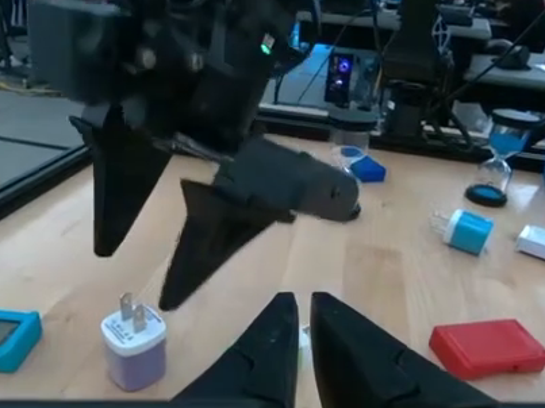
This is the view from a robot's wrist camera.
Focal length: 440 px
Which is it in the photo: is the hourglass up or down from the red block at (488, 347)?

up

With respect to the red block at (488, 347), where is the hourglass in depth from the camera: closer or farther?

farther

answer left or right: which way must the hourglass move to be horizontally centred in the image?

left

